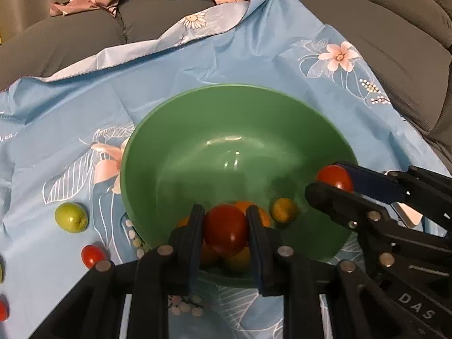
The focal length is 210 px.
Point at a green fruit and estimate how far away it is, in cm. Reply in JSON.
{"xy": [70, 215], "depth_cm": 16.3}
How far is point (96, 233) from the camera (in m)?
0.18
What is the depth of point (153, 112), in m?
0.19
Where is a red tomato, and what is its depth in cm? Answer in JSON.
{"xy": [225, 223], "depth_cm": 10.2}
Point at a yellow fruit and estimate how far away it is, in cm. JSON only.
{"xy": [285, 210], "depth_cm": 19.0}
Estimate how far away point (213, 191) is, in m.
0.22
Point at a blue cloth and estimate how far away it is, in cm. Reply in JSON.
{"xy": [287, 40], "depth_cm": 51.1}
